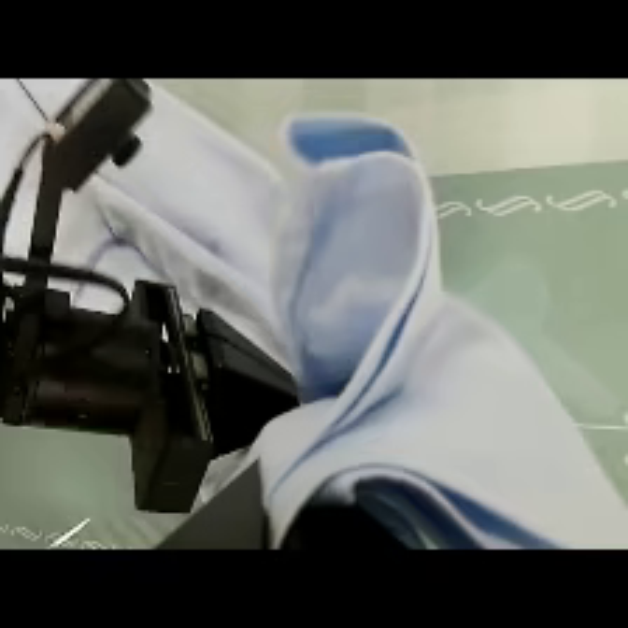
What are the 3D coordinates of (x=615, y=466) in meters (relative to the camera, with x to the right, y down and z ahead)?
(0.181, 0.062, 0.340)

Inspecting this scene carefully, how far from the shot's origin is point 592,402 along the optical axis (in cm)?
34.2

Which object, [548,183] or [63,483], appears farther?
[63,483]

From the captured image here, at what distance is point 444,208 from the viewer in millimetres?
366

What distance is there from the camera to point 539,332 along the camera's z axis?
35.0 centimetres

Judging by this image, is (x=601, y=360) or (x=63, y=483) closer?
(x=601, y=360)

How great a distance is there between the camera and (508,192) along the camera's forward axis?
0.352 metres

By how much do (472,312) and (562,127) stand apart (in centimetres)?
10.6

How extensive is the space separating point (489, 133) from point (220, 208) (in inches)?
6.58

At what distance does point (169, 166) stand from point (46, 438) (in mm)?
233

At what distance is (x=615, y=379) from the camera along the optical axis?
33.7cm

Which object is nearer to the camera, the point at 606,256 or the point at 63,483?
the point at 606,256

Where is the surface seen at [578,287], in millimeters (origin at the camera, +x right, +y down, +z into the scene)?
(162, -33, 341)

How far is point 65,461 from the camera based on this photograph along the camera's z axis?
1.626 ft

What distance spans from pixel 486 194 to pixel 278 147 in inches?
5.15

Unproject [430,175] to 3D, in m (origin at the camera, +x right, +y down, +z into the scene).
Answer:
(0.090, -0.099, 0.368)

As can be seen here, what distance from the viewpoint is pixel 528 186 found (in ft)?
1.140

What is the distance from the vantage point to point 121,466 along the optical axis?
475 mm

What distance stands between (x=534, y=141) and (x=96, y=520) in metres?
0.392

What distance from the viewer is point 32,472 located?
0.509m
